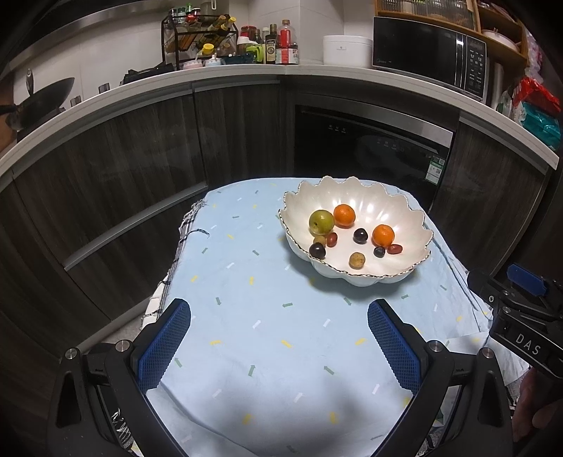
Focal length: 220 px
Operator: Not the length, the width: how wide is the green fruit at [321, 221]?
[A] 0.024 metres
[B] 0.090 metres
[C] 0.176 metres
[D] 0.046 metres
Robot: D
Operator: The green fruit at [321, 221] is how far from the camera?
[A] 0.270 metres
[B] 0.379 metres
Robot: B
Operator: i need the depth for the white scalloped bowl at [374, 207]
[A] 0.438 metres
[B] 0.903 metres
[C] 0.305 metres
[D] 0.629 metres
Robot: A
